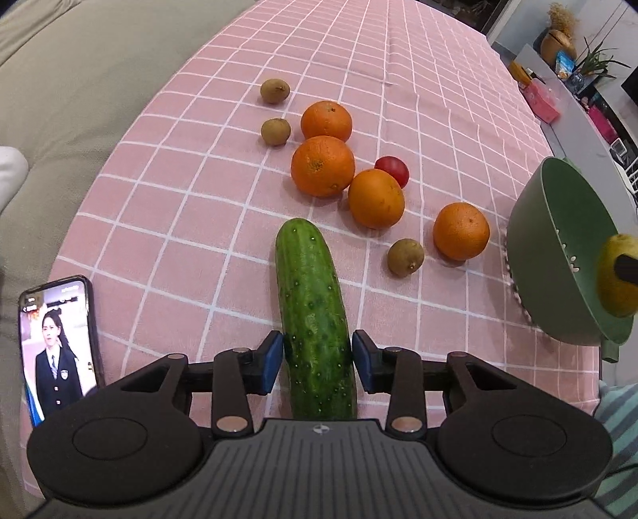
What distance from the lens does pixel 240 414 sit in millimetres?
65

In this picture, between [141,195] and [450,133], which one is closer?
[141,195]

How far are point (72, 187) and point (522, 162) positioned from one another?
0.538 meters

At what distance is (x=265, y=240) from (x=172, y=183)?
0.292ft

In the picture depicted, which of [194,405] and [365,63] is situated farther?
[365,63]

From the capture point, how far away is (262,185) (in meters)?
0.216

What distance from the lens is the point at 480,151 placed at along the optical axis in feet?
1.005

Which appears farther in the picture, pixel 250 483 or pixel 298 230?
pixel 298 230

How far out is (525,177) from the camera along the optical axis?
31.9cm

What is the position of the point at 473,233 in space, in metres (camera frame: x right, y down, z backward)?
(0.115, -0.026, -0.203)

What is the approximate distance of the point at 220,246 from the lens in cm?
19.1

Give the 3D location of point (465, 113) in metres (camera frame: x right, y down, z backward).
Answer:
(0.201, -0.215, -0.338)

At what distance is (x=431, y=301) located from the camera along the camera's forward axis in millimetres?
212

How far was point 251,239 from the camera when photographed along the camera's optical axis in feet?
0.649

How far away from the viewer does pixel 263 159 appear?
22.6 cm

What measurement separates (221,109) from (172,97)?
60 mm

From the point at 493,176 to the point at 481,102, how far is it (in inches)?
7.36

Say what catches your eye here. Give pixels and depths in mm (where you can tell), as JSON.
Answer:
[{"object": "green colander", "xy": [566, 255]}, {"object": "red tomato", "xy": [392, 171]}, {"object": "phone", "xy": [58, 347]}, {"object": "pink checked cloth", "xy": [159, 247], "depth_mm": 181}]
